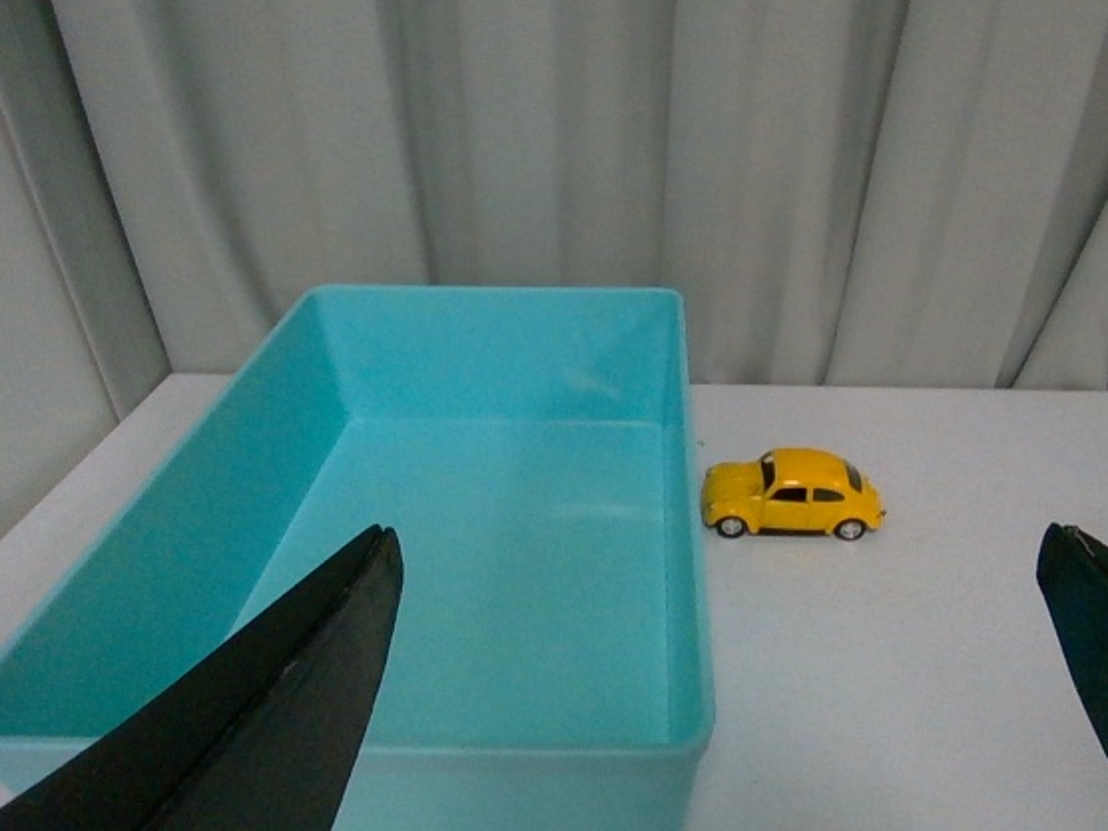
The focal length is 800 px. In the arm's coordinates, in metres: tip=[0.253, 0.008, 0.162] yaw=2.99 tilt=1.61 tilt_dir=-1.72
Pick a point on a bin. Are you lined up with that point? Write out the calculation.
Bin: at (497, 553)
Spot straight below the gripper: below the image
Offset right in the image ≈ -0.083 m
Offset up in the image ≈ 0.269 m
Image right, in the arm's axes = (cos(yaw), sin(yaw)) = (cos(2.99), sin(2.99)) = (-0.989, 0.151)
Image up, in the arm's axes = (-sin(yaw), cos(yaw)) = (-0.151, -0.989)
Move = offset right × image right + offset up × image up = -0.083 × (-0.989, 0.151) + 0.269 × (-0.151, -0.989) = (0.041, -0.279) m
Goal = tip + move = (0.253, 0.008) + (0.041, -0.279) = (0.294, -0.271) m
Length of the move = √(0.041² + (-0.279)²) = 0.282 m
Lined up (within 0.02 m)? 0.282 ≥ 0.02, so no
